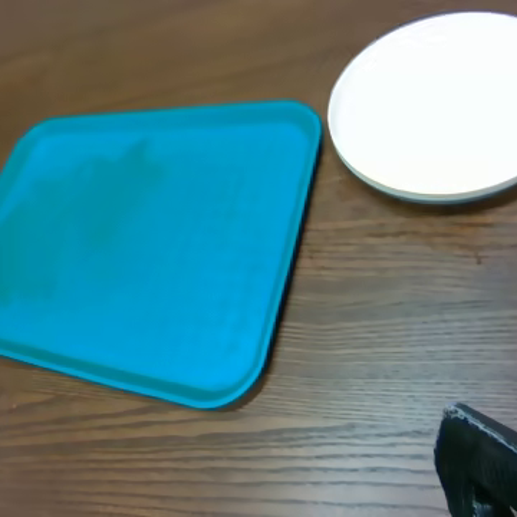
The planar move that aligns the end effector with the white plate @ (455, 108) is 203 mm to the right and 23 mm up.
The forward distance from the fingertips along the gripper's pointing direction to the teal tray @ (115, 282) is 333 mm.
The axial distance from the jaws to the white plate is 336 mm.
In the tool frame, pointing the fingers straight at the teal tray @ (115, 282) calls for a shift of 96 mm to the left and 141 mm down.
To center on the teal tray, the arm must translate left.
